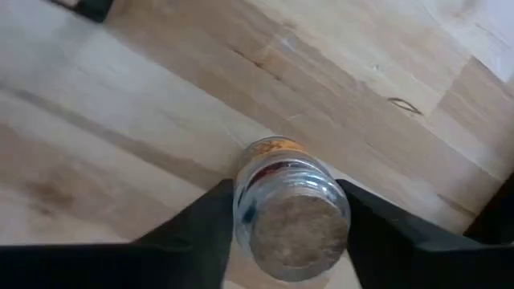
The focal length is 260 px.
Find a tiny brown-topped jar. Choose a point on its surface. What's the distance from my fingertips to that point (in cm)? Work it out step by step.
Where the fingertips would meet: pixel (287, 190), depth ≈ 10.9 cm
Tiny brown-topped jar: pixel (293, 217), depth ≈ 7.8 cm
Ahead = object depth - fingertip depth = 7.8 - 10.9 = -3.1 cm
Right of the fingertips ≈ -0.1 cm
Down from the fingertips ≈ 0.3 cm
Distance = √(ahead² + right² + down²) = √((-3.1)² + (-0.1)² + 0.3²) = 3.1 cm
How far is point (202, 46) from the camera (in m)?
0.116
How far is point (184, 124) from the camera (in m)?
0.124
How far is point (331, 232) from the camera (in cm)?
8.0
